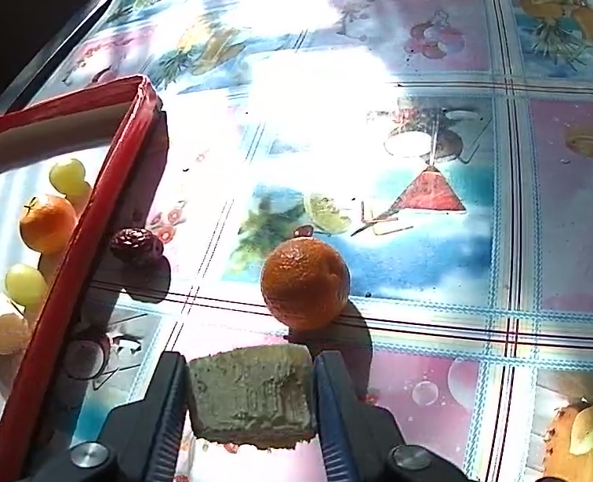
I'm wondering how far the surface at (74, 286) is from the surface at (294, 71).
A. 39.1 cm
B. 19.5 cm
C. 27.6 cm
B

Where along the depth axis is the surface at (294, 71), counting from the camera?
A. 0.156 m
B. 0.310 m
B

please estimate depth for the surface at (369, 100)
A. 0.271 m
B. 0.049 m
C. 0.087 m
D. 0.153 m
A

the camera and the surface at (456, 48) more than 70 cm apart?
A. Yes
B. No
B

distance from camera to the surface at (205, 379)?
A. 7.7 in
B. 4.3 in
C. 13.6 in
B

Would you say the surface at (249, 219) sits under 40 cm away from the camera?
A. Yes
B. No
A

